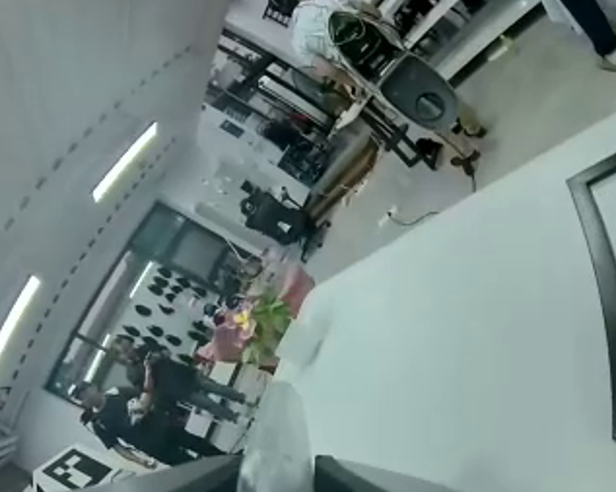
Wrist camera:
Of the spot at <117, 224> and the spot at <558, 323>, the one sitting further away is the spot at <117, 224>.
In this photo, of the spot at <96, 351> and the spot at <195, 78>, the more distant one is the spot at <195, 78>.
Relative to the camera, the spot at <513, 150> sits at a depth of 1.59 metres.
The Euclidean distance from the spot at <513, 150> to the spot at <558, 323> measures 1.87 metres.
Looking at the spot at <543, 395> and the spot at <100, 257>, the one further back is the spot at <100, 257>.
